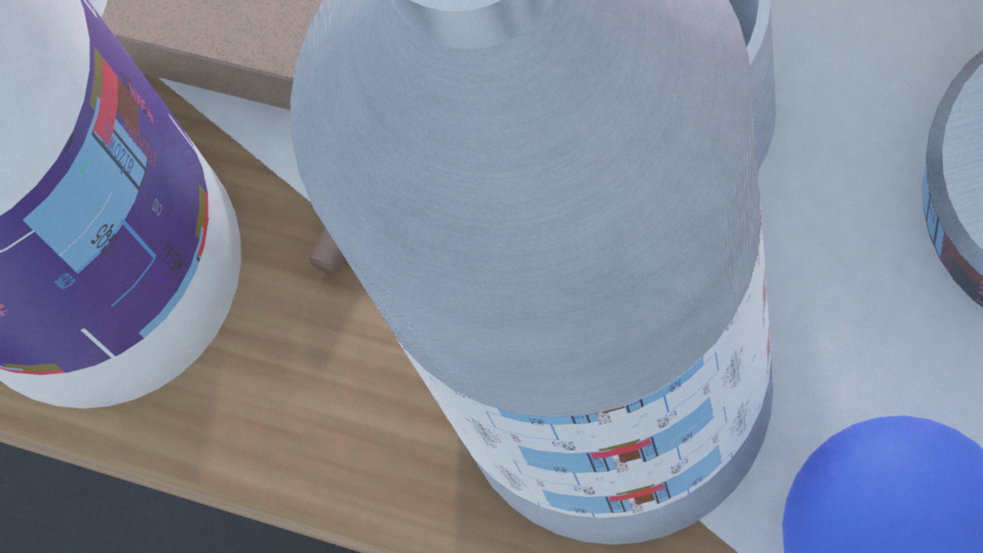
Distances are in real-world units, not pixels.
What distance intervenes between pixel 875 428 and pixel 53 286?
8.28 inches

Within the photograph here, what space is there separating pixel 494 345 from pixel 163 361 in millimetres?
238

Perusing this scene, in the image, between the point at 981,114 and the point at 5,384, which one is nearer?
the point at 981,114

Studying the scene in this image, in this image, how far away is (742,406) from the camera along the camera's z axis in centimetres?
59.6

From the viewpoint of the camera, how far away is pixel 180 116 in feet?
2.370

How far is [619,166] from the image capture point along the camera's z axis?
1.398 feet

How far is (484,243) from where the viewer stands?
0.432m

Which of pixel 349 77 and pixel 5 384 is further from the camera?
pixel 5 384

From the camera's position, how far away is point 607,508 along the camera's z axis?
2.025 ft

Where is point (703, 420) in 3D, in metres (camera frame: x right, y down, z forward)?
(0.050, 0.034, 0.568)

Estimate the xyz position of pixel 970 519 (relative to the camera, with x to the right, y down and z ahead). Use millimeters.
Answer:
(119, 60, 600)

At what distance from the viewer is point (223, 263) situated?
688 millimetres

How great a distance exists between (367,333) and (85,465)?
0.314ft

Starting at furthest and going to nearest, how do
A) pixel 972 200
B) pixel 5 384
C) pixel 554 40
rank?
pixel 5 384
pixel 972 200
pixel 554 40

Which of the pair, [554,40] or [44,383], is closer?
[554,40]

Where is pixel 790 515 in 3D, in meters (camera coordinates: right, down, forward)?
(0.077, 0.061, 0.621)

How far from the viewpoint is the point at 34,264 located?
22.96 inches

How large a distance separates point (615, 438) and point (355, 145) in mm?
135

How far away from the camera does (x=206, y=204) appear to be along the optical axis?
66.8 cm

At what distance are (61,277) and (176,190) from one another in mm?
50

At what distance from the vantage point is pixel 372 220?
0.442 metres

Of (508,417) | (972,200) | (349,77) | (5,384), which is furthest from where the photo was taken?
(5,384)

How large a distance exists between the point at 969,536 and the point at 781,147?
0.142m
